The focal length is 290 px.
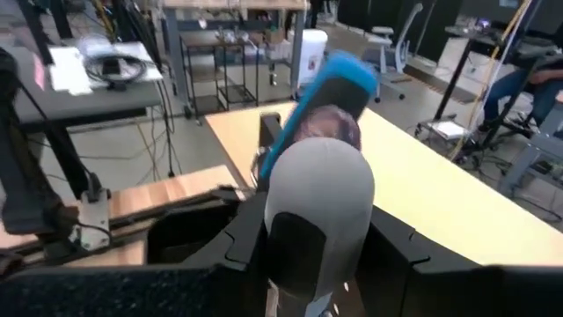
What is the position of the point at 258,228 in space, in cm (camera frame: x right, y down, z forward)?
(-0.7, 1.8, 7.6)

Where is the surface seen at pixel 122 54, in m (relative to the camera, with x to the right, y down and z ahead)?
(-0.543, -0.359, 0.947)

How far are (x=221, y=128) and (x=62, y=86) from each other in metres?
0.502

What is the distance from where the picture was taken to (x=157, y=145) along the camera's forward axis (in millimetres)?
2343

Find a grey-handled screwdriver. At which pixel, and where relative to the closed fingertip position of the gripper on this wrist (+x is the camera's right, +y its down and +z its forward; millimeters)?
(321, 186), offset (-2, -13, -42)

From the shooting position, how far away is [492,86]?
2.298 m

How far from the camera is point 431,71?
14.307 feet

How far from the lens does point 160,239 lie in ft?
0.998

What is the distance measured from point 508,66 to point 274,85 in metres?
2.185

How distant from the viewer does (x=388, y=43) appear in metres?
3.166

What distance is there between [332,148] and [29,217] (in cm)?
61.9

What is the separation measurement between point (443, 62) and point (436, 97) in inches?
41.81

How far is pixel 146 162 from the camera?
2.161m

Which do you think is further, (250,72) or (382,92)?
(382,92)

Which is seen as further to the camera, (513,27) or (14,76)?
(513,27)

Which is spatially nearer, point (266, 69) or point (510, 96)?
point (510, 96)

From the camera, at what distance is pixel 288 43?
3.079 meters

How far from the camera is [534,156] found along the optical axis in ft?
6.399
